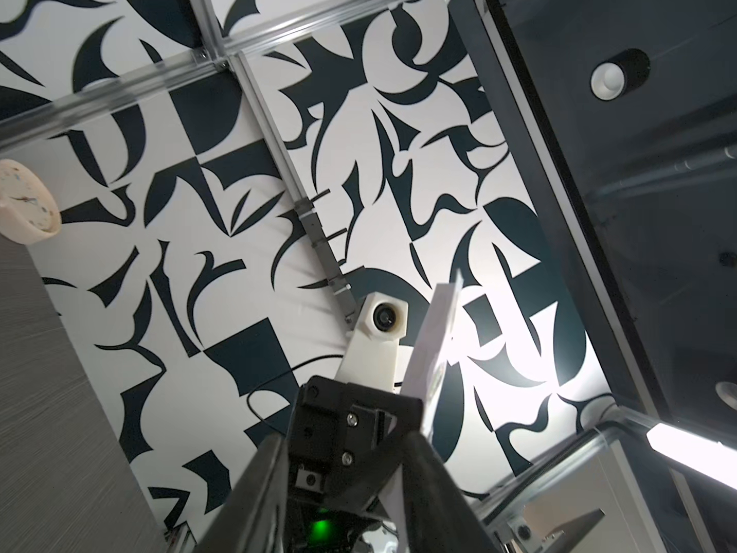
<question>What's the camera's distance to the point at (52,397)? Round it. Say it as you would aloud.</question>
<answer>Forty-five centimetres.</answer>
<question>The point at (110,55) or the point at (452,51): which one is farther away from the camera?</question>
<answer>The point at (452,51).</answer>
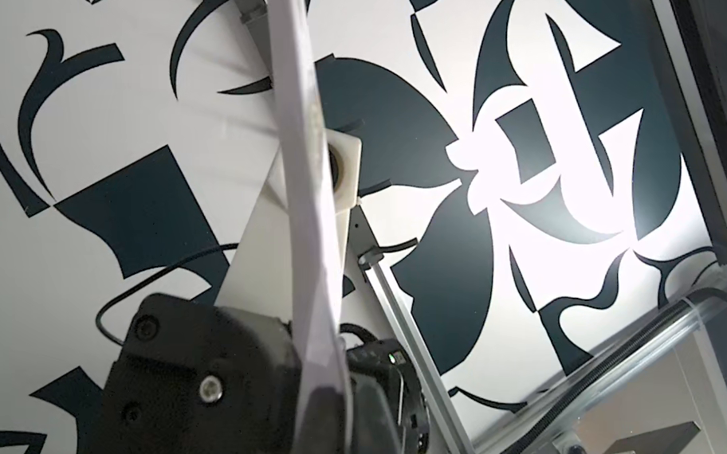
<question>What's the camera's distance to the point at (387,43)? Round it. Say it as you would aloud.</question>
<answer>Sixty-three centimetres.</answer>
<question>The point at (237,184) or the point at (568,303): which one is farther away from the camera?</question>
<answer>The point at (568,303).</answer>
